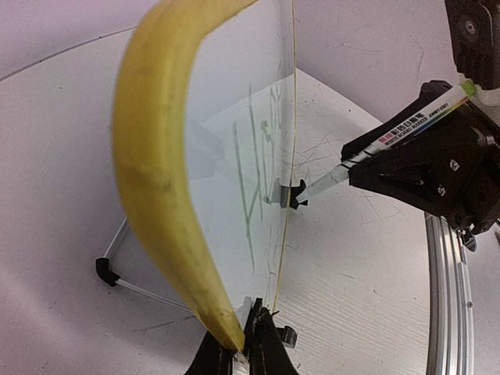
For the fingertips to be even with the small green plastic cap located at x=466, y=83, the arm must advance 5.8 centimeters.
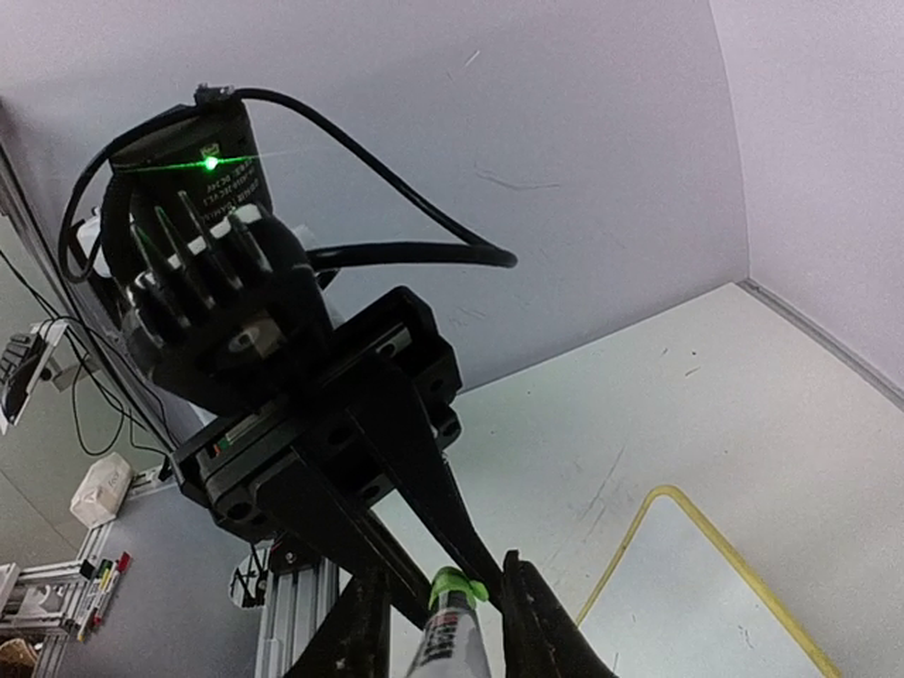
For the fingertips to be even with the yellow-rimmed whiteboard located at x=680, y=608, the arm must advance 7.8 centimeters.
